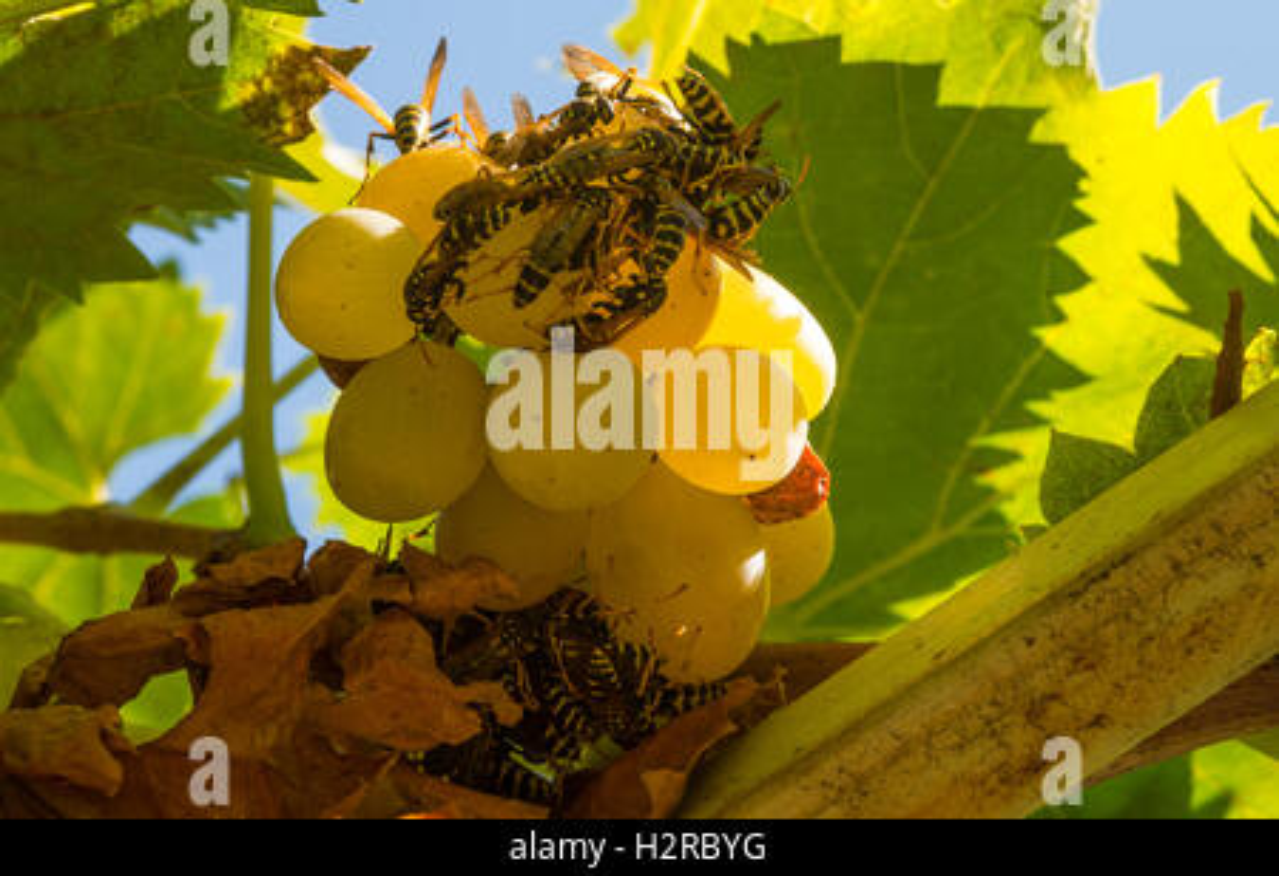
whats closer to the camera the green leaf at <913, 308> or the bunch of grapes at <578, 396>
The bunch of grapes.
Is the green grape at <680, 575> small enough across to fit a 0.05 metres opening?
Yes.
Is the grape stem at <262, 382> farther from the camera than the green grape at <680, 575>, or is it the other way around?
The grape stem.
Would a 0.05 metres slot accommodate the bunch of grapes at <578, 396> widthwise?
No.
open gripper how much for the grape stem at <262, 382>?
~0.004 metres.
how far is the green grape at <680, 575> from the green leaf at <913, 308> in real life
~0.115 metres.
